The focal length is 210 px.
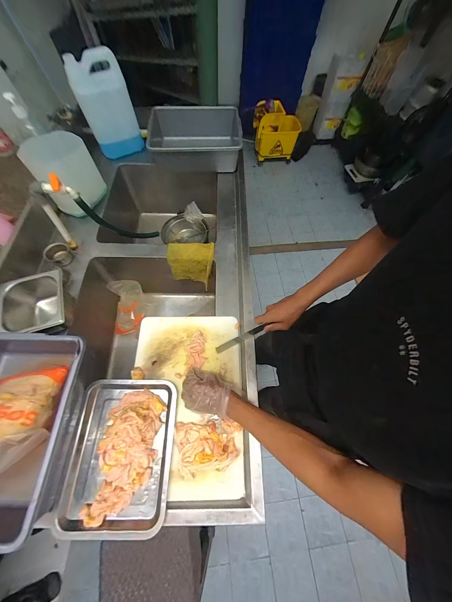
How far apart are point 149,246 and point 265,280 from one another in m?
1.047

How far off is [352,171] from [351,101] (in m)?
0.534

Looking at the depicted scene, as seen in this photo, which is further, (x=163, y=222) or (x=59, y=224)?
(x=163, y=222)

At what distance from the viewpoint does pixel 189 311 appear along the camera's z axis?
3.412ft

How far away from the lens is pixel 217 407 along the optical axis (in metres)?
0.503

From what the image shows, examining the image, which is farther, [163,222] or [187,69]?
[187,69]

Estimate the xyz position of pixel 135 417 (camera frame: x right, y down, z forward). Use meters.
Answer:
(-0.213, 0.275, 0.505)

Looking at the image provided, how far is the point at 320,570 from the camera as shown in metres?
1.071

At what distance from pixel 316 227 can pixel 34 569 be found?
2.796 m

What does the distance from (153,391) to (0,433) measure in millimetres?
314

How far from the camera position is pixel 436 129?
1.261m

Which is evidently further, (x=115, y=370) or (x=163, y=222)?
(x=163, y=222)

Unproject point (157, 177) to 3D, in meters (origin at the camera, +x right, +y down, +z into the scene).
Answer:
(-0.381, -0.687, 1.197)

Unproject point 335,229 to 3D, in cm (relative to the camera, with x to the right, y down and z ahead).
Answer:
(103.5, -67.0, 202.1)

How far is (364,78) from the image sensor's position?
1.669 metres

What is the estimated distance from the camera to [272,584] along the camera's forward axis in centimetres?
102.1

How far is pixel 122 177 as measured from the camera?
109.9 centimetres

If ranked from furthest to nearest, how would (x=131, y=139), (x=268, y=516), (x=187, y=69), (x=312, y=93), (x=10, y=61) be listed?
(x=312, y=93) > (x=187, y=69) > (x=10, y=61) > (x=268, y=516) > (x=131, y=139)

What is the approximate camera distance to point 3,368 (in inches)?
22.70

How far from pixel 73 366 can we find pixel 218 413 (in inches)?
14.28

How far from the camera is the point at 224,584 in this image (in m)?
1.032

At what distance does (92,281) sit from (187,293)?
1.296ft

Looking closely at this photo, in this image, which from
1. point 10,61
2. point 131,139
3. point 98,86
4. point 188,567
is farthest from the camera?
point 10,61
